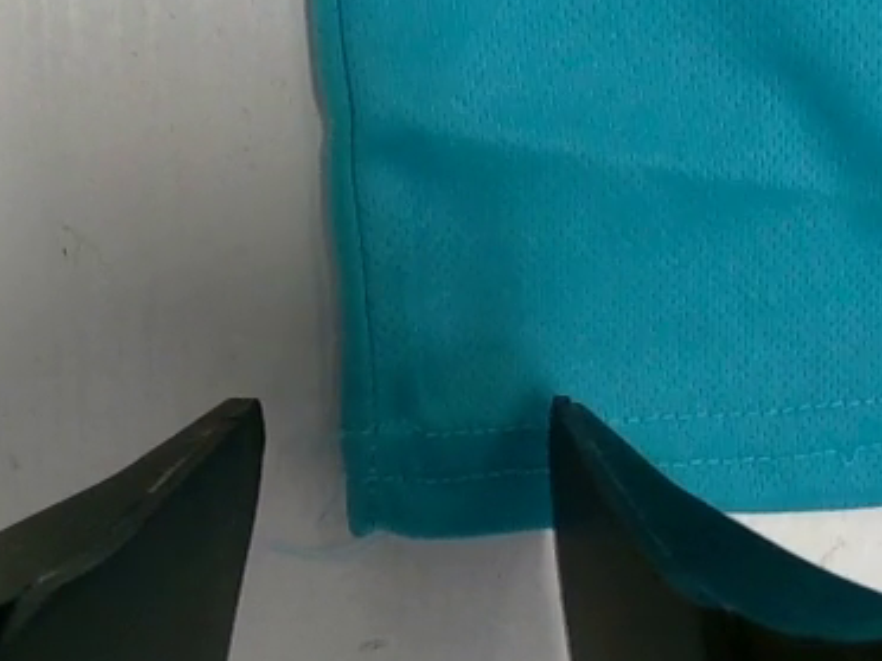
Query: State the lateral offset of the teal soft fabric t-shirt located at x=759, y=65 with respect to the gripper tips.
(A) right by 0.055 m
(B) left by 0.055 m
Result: A
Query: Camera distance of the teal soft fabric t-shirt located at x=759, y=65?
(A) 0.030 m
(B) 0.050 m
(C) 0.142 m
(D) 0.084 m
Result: C
